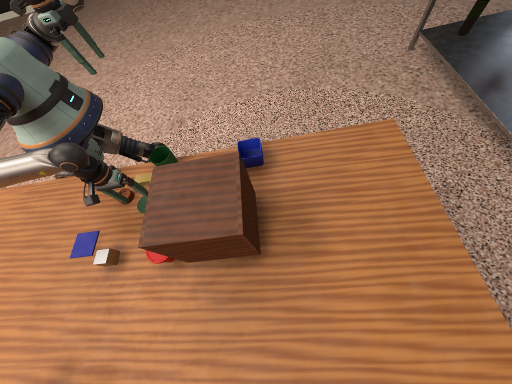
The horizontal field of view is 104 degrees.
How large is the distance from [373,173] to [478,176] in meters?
1.297

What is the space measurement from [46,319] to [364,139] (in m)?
1.140

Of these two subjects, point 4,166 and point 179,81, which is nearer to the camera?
point 4,166

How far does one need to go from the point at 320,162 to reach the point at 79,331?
872 mm

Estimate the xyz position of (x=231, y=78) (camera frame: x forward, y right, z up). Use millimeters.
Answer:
(2260, -274, 1269)

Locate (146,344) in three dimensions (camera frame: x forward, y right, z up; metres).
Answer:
(0.524, -0.284, -0.395)

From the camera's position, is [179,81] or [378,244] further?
[179,81]

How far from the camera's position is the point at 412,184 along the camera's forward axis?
1.940 ft

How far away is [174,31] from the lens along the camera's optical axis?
3.021m

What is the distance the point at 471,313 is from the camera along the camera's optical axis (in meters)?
0.442

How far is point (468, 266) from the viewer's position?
481mm

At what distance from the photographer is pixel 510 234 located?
115.1 centimetres

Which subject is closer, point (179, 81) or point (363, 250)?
point (363, 250)

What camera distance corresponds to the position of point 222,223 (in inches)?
15.77

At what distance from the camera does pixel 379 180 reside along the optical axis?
24.18 inches

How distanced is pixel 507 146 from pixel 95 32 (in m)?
5.581

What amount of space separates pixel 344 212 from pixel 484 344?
374 mm

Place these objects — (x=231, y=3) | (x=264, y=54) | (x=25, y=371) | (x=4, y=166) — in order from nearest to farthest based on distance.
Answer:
(x=4, y=166) → (x=25, y=371) → (x=264, y=54) → (x=231, y=3)

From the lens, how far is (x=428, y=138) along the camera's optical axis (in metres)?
1.510

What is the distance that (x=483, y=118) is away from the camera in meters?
1.506

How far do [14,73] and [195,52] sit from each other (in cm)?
243.7

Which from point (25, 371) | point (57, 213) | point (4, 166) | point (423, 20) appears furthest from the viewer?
point (423, 20)

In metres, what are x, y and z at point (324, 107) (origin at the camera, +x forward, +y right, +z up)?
(1.827, 0.619, 0.764)
